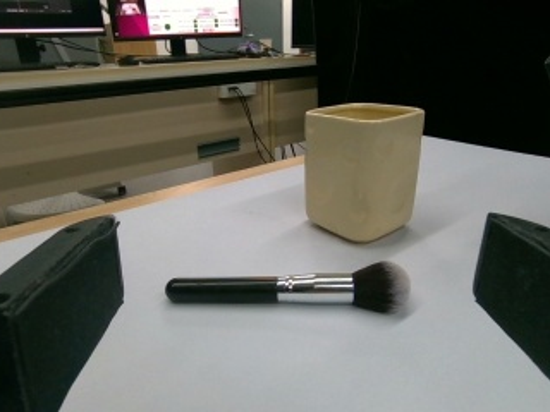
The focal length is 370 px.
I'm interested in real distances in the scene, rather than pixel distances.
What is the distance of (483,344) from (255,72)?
1.224 metres

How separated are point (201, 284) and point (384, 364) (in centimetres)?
12.6

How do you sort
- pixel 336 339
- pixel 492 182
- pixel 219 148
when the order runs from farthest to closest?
pixel 219 148, pixel 492 182, pixel 336 339

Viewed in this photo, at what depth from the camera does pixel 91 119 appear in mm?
1298

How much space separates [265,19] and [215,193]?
3674 mm

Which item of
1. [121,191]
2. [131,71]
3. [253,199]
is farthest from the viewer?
[121,191]

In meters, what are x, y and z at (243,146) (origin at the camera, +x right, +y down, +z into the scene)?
(-0.150, -0.276, 1.728)

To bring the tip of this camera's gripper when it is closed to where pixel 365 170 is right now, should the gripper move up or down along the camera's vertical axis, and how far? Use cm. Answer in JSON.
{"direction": "up", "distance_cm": 3.5}

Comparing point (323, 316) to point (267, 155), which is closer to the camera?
point (323, 316)

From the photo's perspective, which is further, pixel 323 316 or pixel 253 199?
pixel 253 199

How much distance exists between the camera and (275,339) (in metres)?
0.227

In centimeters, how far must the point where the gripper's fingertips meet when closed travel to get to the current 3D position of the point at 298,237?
23.7

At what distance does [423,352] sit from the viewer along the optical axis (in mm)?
216

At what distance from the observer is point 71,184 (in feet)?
4.391

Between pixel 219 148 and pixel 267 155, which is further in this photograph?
pixel 267 155

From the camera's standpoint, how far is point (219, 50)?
6.522 ft

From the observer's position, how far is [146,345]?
22.2cm

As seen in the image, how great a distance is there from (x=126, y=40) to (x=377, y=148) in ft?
5.475

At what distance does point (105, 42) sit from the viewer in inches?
73.71

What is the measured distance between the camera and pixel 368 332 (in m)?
0.232

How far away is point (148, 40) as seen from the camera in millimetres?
1665

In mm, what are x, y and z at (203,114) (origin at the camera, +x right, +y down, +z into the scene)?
(-301, -386, 1551)

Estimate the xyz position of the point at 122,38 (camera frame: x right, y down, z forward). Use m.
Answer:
(-0.673, -0.741, 1.607)

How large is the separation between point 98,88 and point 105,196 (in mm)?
1212

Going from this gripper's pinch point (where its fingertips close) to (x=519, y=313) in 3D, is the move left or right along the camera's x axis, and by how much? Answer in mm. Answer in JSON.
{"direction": "right", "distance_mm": 48}

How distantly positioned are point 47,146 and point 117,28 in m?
0.672

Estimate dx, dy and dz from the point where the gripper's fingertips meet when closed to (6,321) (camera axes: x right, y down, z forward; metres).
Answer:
(-0.044, 0.010, -0.060)
